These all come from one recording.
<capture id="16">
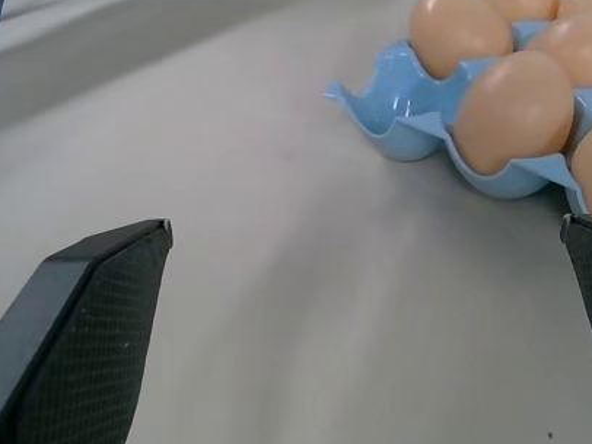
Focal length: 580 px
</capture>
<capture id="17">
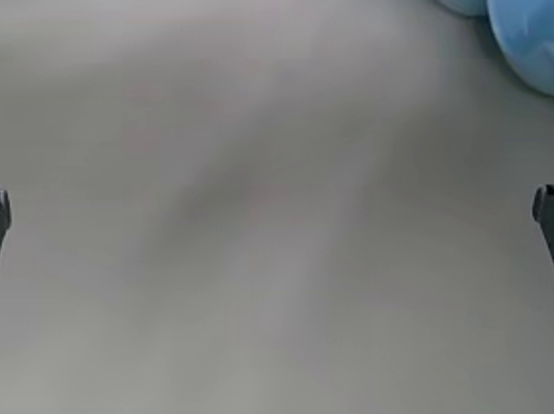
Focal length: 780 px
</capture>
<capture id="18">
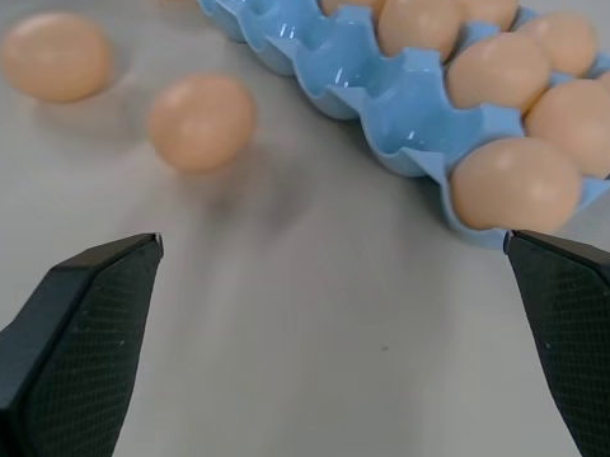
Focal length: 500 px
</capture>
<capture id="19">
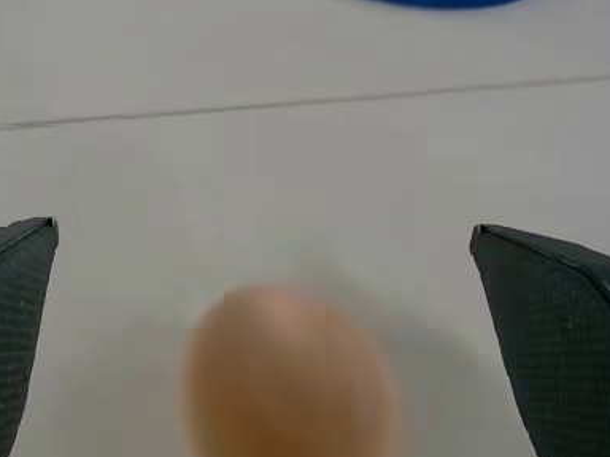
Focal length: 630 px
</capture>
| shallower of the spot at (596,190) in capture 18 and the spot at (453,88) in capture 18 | spot at (596,190) in capture 18 |
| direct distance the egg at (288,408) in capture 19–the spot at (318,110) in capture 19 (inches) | 5 |
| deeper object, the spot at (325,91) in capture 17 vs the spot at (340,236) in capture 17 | spot at (325,91) in capture 17 |
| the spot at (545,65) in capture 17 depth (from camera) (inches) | 9 |
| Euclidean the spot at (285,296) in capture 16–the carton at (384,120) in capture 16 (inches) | 4 |
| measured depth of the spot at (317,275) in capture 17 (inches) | 8 |
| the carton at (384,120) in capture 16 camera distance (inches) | 10 |
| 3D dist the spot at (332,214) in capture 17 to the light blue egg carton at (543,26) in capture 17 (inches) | 3 |
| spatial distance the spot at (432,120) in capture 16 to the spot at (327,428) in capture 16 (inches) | 5 |
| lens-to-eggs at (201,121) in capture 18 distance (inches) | 8 |
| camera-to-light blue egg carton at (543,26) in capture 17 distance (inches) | 9 |
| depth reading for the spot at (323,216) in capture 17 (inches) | 9 |
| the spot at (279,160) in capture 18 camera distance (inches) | 9 |
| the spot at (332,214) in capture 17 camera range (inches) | 9 |
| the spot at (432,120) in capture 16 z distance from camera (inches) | 9 |
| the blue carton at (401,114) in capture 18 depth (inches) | 9 |
